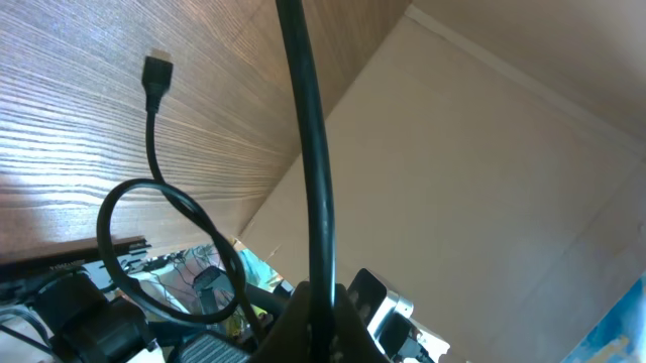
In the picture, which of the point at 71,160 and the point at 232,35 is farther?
the point at 232,35

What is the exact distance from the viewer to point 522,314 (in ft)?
2.44

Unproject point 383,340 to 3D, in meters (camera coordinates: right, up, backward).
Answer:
(0.035, -0.094, -0.194)

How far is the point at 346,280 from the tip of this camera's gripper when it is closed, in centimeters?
78.5

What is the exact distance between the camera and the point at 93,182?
1.275ft

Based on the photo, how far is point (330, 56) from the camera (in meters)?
0.66

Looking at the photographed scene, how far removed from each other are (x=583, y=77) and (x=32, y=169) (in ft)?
2.89

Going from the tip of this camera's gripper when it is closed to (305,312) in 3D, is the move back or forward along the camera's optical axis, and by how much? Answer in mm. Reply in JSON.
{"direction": "back", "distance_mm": 23}

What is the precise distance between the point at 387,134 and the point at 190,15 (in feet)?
1.86

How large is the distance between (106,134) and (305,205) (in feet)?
1.85

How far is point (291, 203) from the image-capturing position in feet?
2.92

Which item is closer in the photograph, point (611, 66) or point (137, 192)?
point (137, 192)

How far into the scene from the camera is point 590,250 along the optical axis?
71.1cm

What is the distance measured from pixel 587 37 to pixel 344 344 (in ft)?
2.37

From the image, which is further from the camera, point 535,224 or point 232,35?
point 535,224

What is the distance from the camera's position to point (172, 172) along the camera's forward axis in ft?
1.63

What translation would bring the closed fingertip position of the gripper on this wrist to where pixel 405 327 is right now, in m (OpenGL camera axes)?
(0.050, -0.054, -0.103)

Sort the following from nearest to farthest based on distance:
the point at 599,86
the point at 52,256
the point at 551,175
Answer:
the point at 52,256 < the point at 599,86 < the point at 551,175

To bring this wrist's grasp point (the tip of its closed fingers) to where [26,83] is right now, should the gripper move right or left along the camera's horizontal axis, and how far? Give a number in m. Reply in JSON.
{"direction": "left", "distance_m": 0.245}

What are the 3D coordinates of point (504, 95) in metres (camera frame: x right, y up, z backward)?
(0.421, 0.204, -0.757)

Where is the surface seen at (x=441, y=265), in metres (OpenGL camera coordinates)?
(0.285, -0.201, -0.788)

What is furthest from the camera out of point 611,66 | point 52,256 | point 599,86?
point 599,86

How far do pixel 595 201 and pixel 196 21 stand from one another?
84.5 centimetres

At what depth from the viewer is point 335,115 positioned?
0.86 m

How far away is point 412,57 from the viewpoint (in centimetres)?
81.0

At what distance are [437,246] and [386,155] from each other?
254 mm

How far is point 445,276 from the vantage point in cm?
78.6
